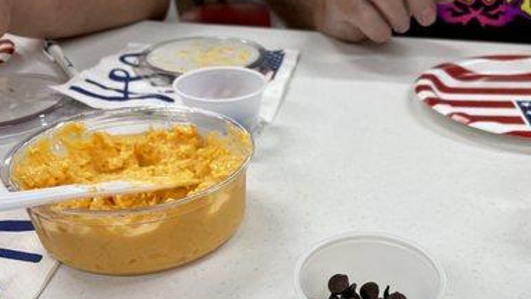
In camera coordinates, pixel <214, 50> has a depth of 68.3 centimetres.
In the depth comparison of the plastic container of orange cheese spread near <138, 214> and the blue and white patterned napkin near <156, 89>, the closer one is the plastic container of orange cheese spread.
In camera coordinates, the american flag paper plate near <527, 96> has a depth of 62.8 centimetres.
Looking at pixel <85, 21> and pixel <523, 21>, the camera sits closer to pixel <85, 21>.
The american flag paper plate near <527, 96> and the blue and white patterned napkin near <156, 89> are 28.5 centimetres apart.
